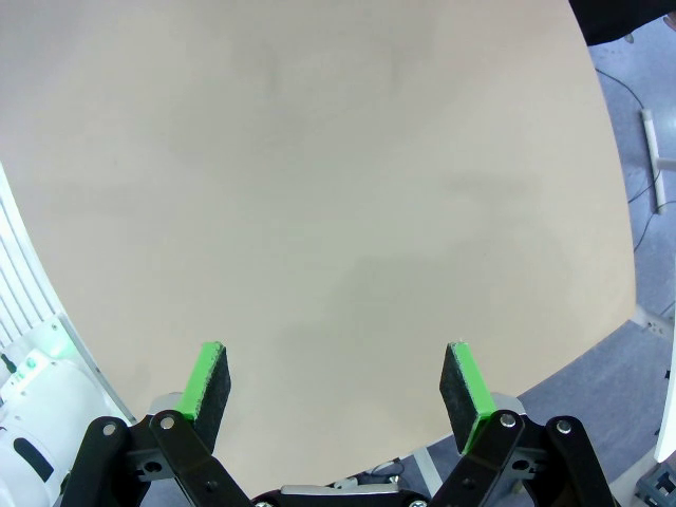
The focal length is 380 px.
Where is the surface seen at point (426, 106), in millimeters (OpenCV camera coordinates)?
(73, -133, 302)

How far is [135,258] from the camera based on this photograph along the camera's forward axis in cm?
29.7

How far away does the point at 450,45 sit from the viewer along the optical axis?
0.953 ft

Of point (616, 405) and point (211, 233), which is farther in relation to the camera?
point (616, 405)

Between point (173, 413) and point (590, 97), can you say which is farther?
point (590, 97)

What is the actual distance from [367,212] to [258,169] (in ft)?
0.318

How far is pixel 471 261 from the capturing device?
1.122 ft

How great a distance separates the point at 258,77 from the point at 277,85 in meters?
0.017

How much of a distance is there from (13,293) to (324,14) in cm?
54.4

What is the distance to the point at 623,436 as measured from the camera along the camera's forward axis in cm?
175.3

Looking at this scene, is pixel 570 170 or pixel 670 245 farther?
pixel 670 245

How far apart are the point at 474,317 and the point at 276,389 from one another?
0.205m

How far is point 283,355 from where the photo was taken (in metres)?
0.338

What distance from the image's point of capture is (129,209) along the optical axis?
28.7cm

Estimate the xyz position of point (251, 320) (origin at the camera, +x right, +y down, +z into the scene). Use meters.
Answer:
(-0.078, 0.052, 0.326)

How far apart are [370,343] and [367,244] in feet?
0.308

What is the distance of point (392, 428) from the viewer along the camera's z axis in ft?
1.234

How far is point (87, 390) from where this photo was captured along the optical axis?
42.6 cm

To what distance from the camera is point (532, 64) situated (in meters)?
0.303

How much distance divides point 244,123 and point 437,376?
30.0 cm

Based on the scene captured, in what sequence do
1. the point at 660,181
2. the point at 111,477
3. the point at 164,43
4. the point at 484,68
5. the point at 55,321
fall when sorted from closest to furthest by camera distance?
1. the point at 111,477
2. the point at 164,43
3. the point at 484,68
4. the point at 55,321
5. the point at 660,181

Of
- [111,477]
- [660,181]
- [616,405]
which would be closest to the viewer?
[111,477]

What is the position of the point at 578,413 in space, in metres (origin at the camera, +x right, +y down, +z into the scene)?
(1.233, 0.787, 1.594)
